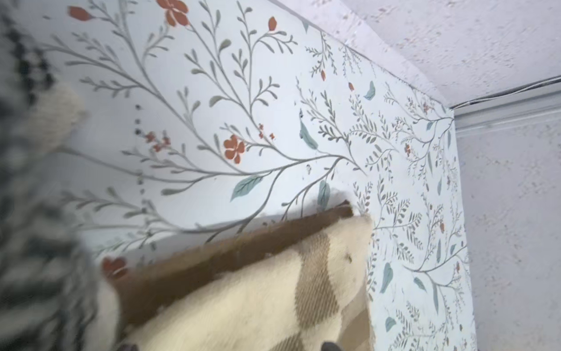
more distant of the point at (414, 33) / the point at (173, 261)	the point at (414, 33)
deeper object, the point at (319, 307) vs the point at (128, 51)	the point at (319, 307)
real distance the point at (140, 145) to the point at (319, 307)	136 millimetres
the point at (140, 145) observed depth	122 millimetres
Distance (the point at (128, 51), the point at (173, 261))	88 millimetres
direct distance the point at (88, 245)–the point at (247, 331)	83 millimetres
